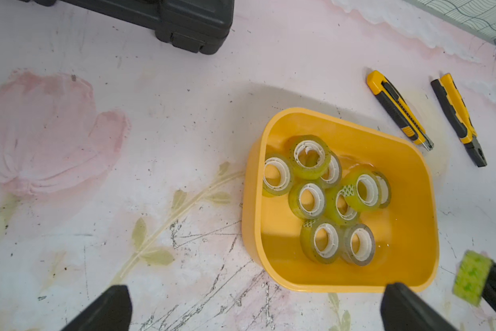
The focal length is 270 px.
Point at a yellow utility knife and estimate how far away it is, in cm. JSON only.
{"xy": [382, 88], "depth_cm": 41.6}
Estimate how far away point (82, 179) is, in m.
0.239
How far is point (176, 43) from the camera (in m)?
0.290
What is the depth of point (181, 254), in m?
0.260
